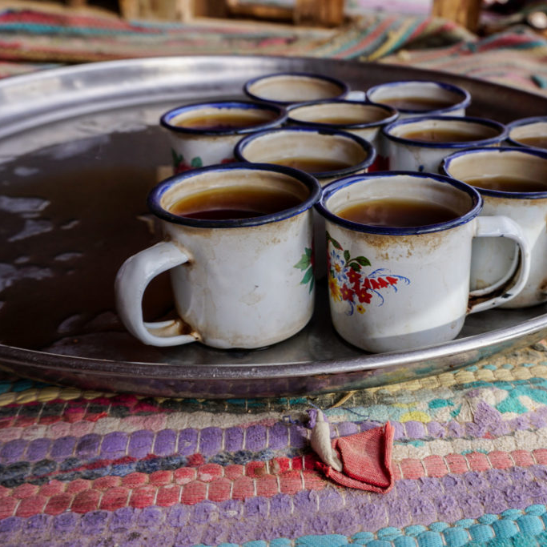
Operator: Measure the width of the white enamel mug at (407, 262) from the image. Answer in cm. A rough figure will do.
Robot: Approximately 9 cm.
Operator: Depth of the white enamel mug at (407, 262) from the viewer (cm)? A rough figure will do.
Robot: Estimated at 44 cm.
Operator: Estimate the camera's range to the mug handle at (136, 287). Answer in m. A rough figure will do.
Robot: Approximately 0.43 m.
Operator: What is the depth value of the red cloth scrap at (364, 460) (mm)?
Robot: Approximately 436 mm.
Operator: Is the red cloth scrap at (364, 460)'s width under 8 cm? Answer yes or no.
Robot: Yes.
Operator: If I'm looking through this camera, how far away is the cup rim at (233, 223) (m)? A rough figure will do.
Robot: Close to 0.43 m.
